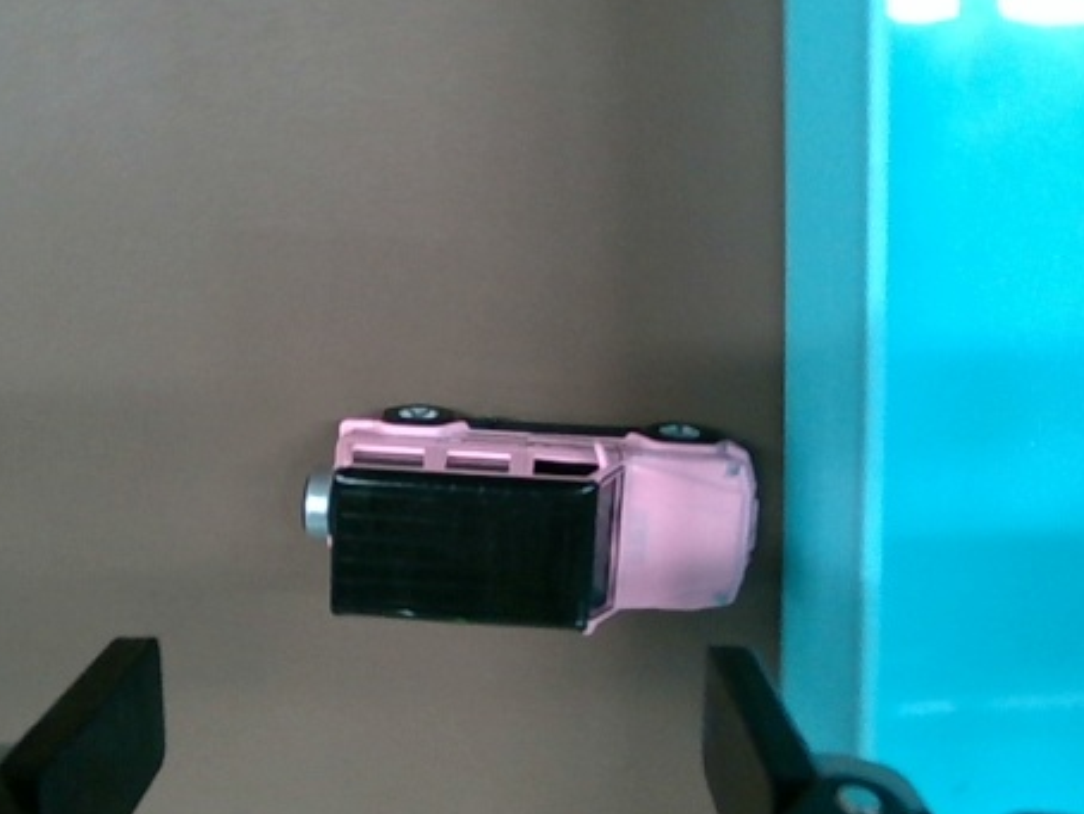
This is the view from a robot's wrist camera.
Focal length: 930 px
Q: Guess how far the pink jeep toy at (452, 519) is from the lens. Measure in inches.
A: ~8.9 in
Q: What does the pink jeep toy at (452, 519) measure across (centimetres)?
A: ~5.1 cm
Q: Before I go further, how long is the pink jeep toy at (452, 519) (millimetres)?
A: ~122 mm
